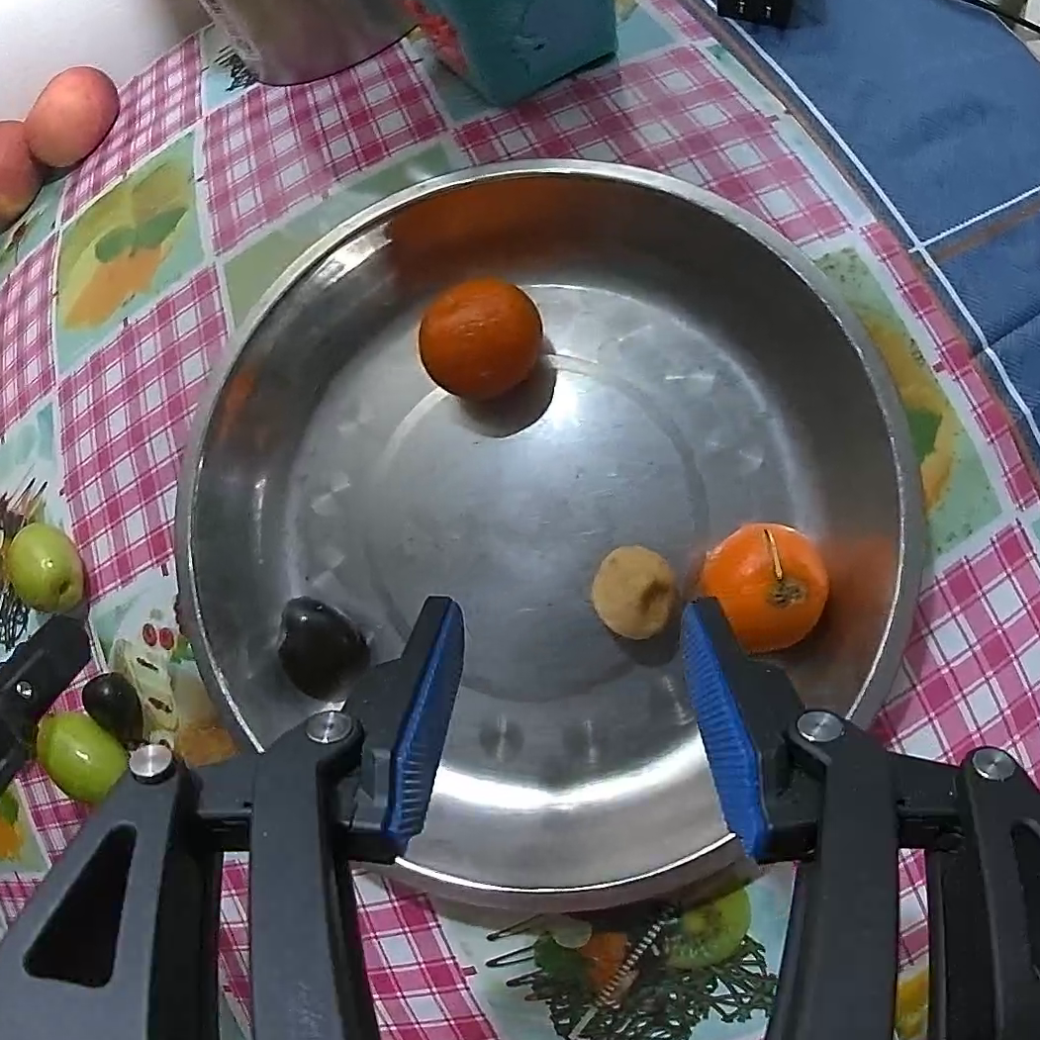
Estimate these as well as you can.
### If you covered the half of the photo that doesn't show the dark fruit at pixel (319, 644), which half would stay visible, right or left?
Left.

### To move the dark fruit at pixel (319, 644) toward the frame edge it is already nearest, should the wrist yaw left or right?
Right.

